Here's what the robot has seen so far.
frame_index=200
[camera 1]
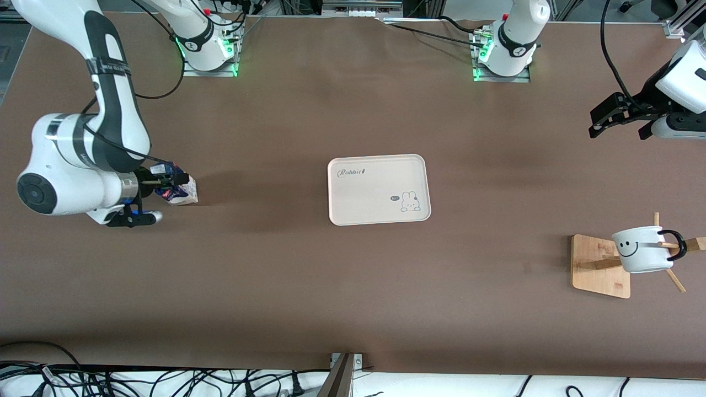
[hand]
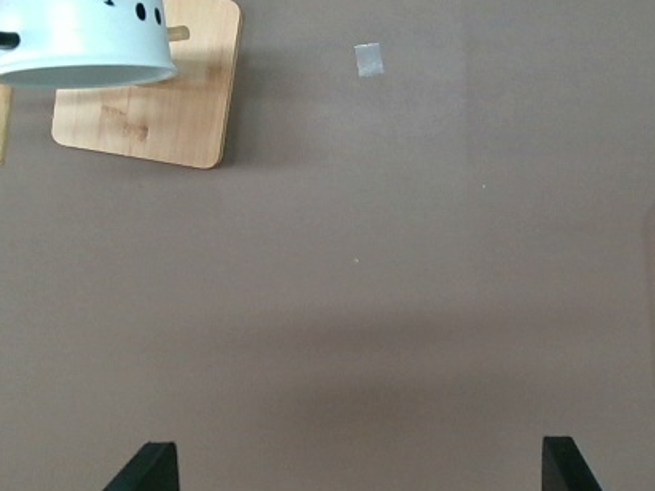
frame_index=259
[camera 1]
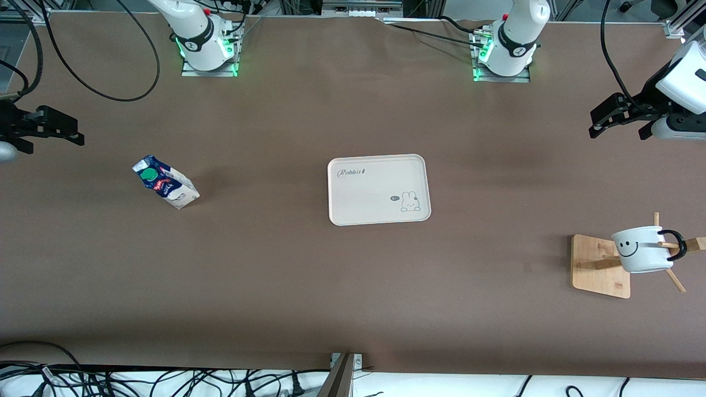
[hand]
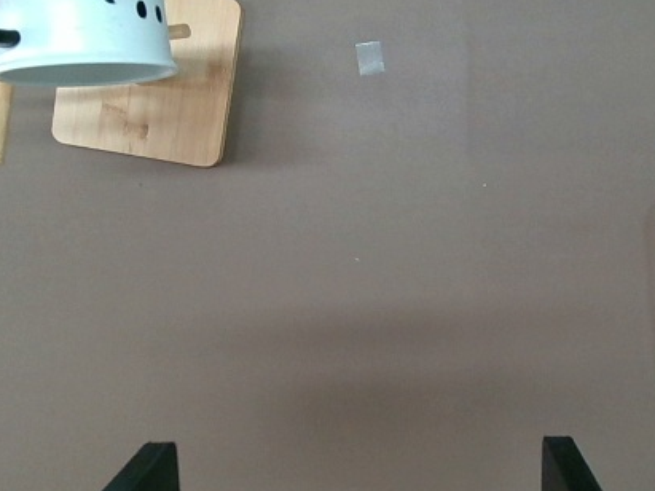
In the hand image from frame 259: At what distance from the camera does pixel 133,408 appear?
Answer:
0.643m.
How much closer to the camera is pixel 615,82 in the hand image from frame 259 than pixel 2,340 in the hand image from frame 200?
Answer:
0.096m.
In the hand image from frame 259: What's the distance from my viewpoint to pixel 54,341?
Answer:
0.644m.
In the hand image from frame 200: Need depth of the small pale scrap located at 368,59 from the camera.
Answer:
0.580m.
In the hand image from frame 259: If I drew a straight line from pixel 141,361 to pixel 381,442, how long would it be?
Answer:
0.250m.
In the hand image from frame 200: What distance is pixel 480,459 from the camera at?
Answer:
0.609m.
